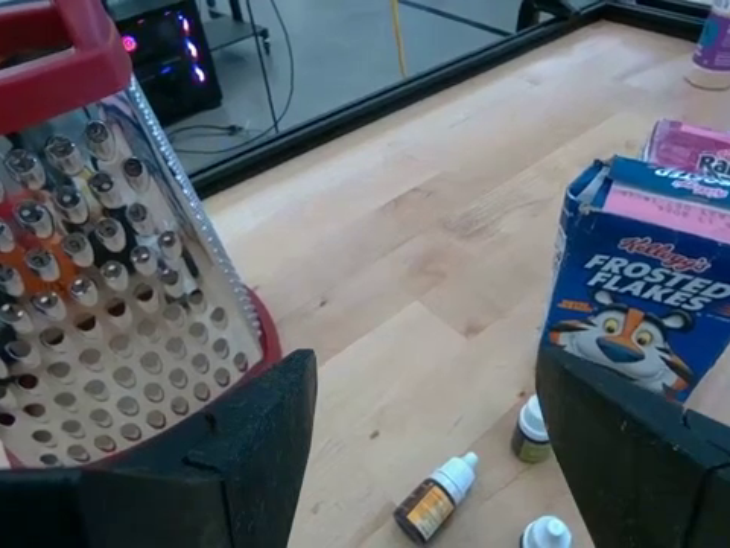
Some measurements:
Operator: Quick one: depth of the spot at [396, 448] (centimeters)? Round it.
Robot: Approx. 25 cm.
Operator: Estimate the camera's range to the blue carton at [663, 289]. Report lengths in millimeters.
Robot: Approx. 196 mm.
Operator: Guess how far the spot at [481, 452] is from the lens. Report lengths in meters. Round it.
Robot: Approx. 0.25 m.
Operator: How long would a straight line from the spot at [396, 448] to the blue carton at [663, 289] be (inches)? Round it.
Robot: Approx. 6 in.
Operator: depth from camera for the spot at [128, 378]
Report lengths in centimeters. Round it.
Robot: Approx. 24 cm.
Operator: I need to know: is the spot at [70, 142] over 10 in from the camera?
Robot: No.
